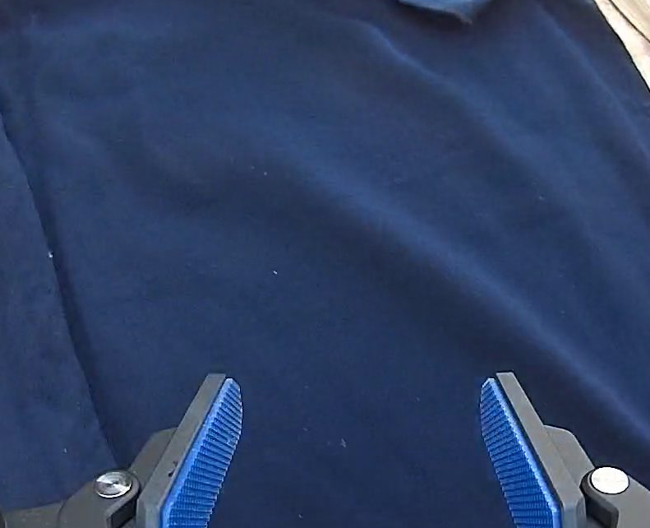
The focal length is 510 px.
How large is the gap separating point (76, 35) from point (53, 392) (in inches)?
5.63

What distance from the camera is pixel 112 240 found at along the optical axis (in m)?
0.164

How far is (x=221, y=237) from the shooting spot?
0.537 feet

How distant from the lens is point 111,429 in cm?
14.9

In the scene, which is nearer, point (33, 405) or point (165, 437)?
point (165, 437)

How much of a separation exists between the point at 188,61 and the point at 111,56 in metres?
0.034

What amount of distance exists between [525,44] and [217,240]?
0.156 metres

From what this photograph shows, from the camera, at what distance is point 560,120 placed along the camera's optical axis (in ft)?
0.611

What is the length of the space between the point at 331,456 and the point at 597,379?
96mm

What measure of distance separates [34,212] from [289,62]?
0.111 m

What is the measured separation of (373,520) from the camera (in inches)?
5.74

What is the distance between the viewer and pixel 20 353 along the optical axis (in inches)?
5.81

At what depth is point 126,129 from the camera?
171 millimetres

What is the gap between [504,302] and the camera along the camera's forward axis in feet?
0.528

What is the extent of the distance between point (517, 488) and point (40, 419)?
0.143 metres

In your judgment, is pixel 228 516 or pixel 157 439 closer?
pixel 157 439

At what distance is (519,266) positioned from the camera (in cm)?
16.8

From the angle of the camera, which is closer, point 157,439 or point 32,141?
point 157,439

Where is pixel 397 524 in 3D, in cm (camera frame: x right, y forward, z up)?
(2.2, 14.6, -8.4)

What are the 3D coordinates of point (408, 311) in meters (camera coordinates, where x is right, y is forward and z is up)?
(0.027, 0.161, -0.015)

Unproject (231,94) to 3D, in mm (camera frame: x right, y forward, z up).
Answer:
(-35, 177, 62)
